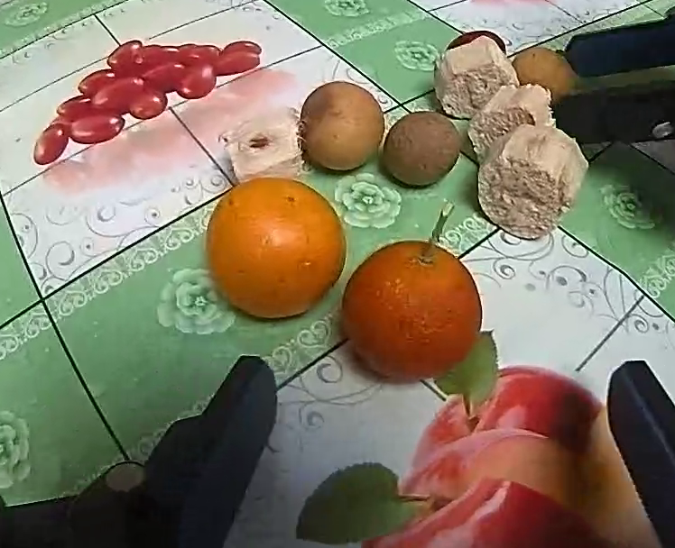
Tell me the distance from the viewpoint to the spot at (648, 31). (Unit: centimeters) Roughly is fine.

Looks like 17 cm.

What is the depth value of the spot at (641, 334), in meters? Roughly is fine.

0.14 m, roughly.

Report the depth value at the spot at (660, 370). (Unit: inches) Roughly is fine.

The depth is 5 in.

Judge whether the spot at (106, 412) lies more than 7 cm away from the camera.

Yes

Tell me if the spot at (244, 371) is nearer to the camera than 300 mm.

Yes

